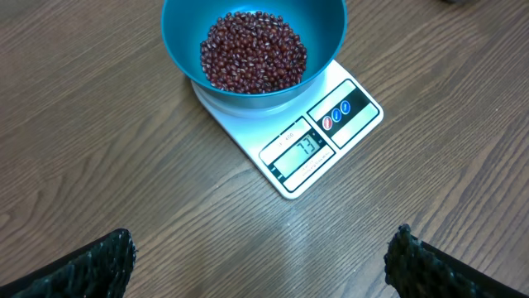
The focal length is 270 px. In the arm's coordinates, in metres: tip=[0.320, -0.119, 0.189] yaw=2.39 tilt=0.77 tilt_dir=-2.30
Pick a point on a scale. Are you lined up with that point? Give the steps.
Scale: pixel (318, 145)
Going straight down, the gripper lands at: (268, 240)
Error right in the picture ≈ 0.054 m
Error up in the picture ≈ 0.098 m
Picture right, in the arm's axes = (cos(yaw), sin(yaw)) = (cos(2.39), sin(2.39)) = (-0.731, 0.683)
Picture up, in the arm's axes = (-sin(yaw), cos(yaw)) = (-0.683, -0.731)
Move = error right × picture right + error up × picture up = 0.054 × (-0.731, 0.683) + 0.098 × (-0.683, -0.731) = (-0.106, -0.035) m
Goal = tip + move = (0.320, -0.119) + (-0.106, -0.035) = (0.214, -0.154) m
Length of the move = √((-0.106)² + (-0.035)²) = 0.112 m
Lined up (within 0.02 m)? 0.112 ≥ 0.02, so no
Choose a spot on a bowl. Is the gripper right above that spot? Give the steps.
Bowl: pixel (326, 33)
Going straight down, the gripper lands at: (268, 240)
Error right in the picture ≈ 0.058 m
Error up in the picture ≈ 0.199 m
Picture right, in the arm's axes = (cos(yaw), sin(yaw)) = (cos(2.39), sin(2.39)) = (-0.731, 0.683)
Picture up, in the arm's axes = (-sin(yaw), cos(yaw)) = (-0.683, -0.731)
Move = error right × picture right + error up × picture up = 0.058 × (-0.731, 0.683) + 0.199 × (-0.683, -0.731) = (-0.178, -0.106) m
Goal = tip + move = (0.320, -0.119) + (-0.178, -0.106) = (0.142, -0.225) m
Length of the move = √((-0.178)² + (-0.106)²) = 0.207 m
Lined up (within 0.02 m)? 0.207 ≥ 0.02, so no
